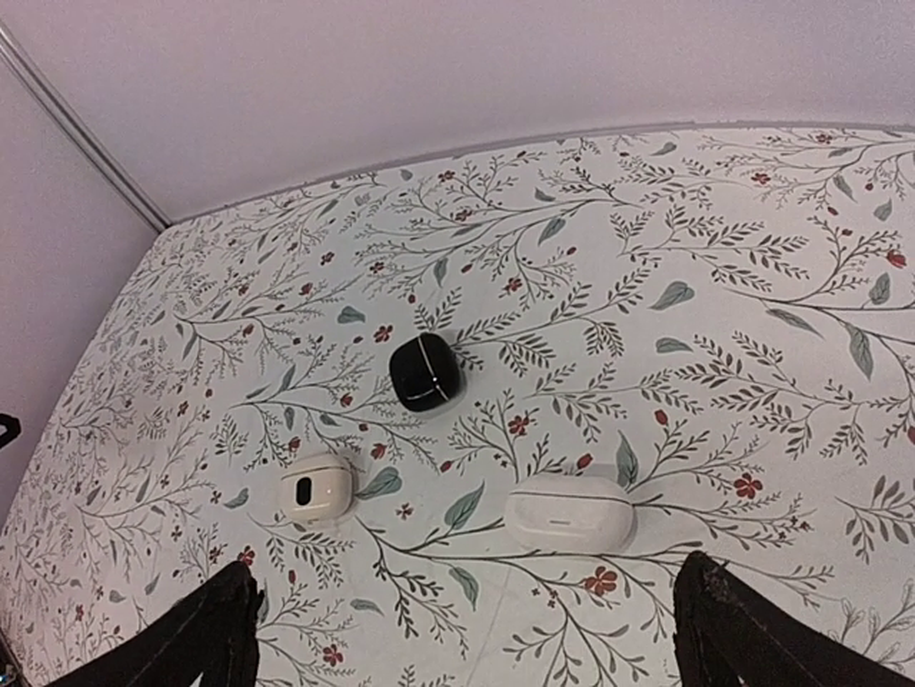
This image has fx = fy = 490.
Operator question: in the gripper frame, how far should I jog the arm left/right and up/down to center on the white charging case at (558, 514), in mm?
Right: 48 mm, down: 86 mm
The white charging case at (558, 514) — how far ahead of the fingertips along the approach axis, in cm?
10.6 cm
